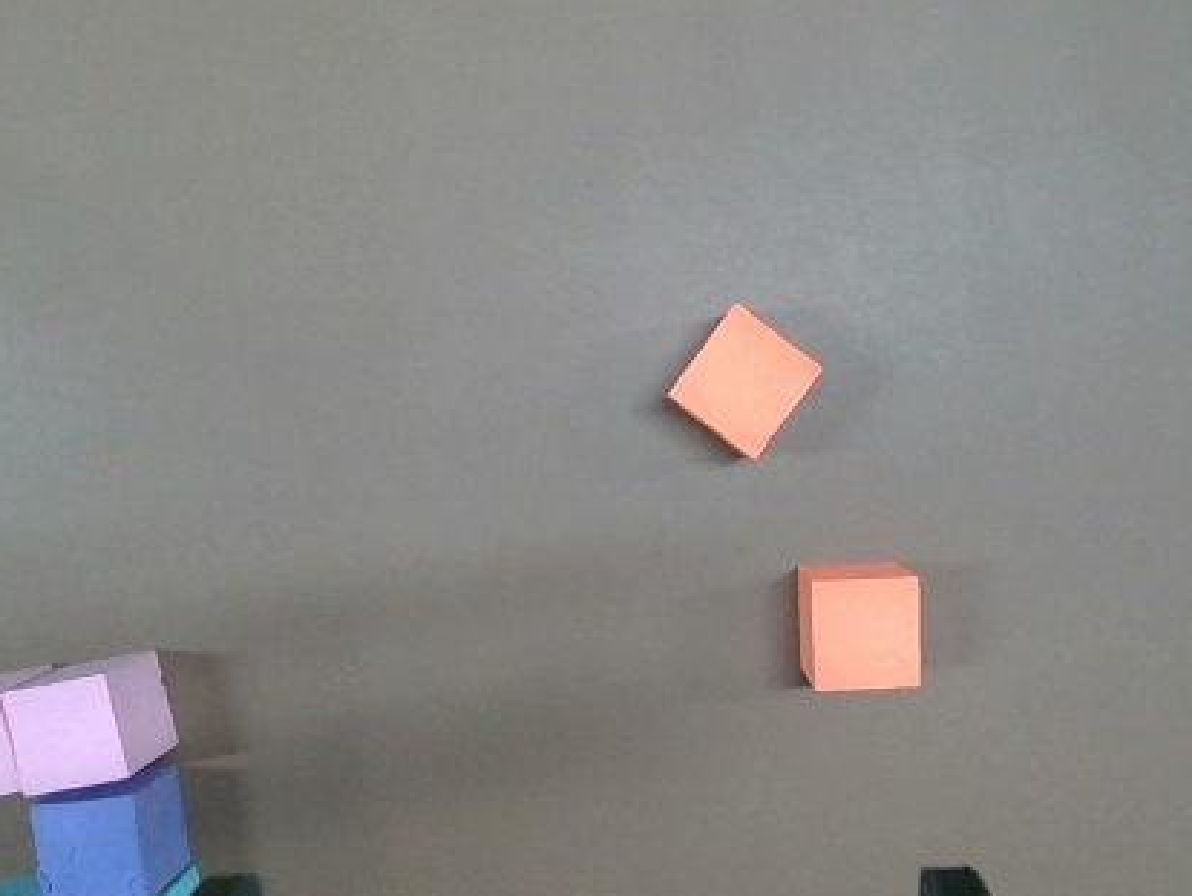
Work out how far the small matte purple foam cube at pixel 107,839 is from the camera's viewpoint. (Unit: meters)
Around 0.614 m
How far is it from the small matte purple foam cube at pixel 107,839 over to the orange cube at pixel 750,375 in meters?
Around 0.437 m
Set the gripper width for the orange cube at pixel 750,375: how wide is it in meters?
Around 0.057 m
